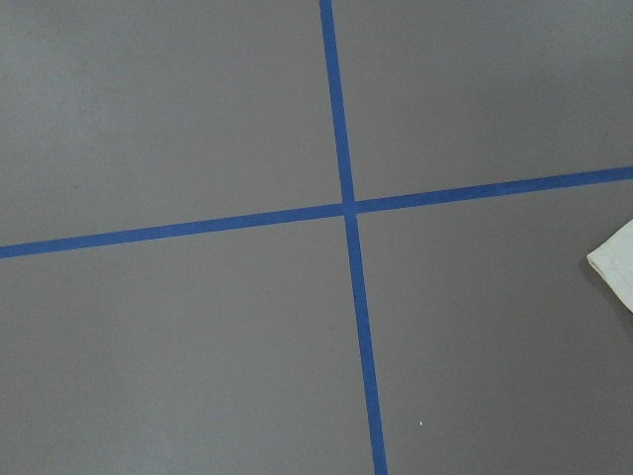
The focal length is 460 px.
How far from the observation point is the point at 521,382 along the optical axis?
0.352 meters

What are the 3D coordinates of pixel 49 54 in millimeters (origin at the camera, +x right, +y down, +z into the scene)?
(-230, -159, 394)

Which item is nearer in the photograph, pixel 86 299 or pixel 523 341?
pixel 523 341

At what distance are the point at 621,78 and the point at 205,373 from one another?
40.3 centimetres

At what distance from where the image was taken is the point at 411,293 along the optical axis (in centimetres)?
36.2

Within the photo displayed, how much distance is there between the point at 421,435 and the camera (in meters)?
0.356

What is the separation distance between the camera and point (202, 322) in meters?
0.373

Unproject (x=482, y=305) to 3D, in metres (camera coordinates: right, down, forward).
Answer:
(0.128, 0.051, 0.357)

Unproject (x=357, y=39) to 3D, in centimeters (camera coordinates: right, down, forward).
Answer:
(3.3, -16.4, 37.4)

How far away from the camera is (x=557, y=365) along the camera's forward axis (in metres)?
0.351

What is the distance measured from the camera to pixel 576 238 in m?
0.354

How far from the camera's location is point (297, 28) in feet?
1.241

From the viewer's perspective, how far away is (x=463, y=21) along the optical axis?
1.208ft

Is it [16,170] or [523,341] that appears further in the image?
[16,170]

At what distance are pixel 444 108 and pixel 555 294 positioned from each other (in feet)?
0.552

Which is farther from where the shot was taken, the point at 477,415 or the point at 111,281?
the point at 111,281

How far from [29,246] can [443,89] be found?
0.366 meters

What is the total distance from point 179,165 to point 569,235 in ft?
1.032

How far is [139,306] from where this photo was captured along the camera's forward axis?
37.8 centimetres

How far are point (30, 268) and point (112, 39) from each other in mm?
206

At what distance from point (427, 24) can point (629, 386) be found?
32.1 centimetres
